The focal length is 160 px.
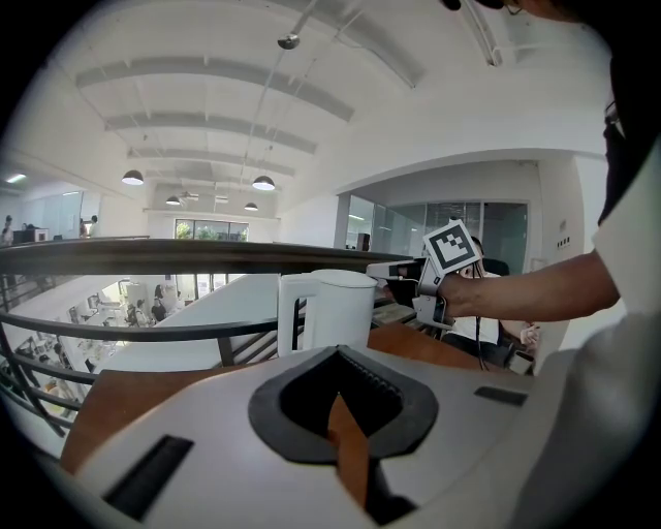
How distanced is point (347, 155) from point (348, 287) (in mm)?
3304

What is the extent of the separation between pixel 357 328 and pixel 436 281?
0.155 meters

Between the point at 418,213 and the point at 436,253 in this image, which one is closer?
the point at 436,253

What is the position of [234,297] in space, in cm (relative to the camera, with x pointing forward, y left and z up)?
(168.0, 119.5, -36.6)

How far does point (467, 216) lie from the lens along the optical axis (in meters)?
2.588

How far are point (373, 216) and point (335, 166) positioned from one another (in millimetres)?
1792

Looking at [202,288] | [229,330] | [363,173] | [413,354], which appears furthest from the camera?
[202,288]

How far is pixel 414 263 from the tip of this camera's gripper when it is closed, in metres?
0.179

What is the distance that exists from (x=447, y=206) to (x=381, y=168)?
6.712 ft

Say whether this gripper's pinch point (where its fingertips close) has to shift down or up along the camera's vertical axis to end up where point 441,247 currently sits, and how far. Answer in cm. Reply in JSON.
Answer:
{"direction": "up", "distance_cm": 8.1}

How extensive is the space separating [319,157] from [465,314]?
4518 mm

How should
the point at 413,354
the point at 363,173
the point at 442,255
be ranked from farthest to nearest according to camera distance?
the point at 363,173 → the point at 413,354 → the point at 442,255

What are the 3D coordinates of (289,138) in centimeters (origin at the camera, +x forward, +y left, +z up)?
(332.0, 115.8, 334.5)

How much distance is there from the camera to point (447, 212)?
9.674 feet

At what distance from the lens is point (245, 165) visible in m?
4.063

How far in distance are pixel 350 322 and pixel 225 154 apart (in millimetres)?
5949

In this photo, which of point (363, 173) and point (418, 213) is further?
point (418, 213)

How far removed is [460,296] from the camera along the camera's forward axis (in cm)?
18.8

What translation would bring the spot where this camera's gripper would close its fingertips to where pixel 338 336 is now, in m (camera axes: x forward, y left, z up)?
(0.153, 0.001, -0.070)

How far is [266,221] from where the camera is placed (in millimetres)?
5869

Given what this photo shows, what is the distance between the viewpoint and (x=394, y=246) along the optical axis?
168.37 inches

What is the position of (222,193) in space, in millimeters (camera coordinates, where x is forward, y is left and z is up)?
(4873, 4239, 2785)

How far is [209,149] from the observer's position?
3.189m

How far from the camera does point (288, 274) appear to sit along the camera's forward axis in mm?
426

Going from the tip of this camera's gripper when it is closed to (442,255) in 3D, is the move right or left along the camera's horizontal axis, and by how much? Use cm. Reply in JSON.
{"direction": "right", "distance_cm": 14.3}

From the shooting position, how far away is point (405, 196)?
3.669m

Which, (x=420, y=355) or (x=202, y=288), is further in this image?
(x=202, y=288)
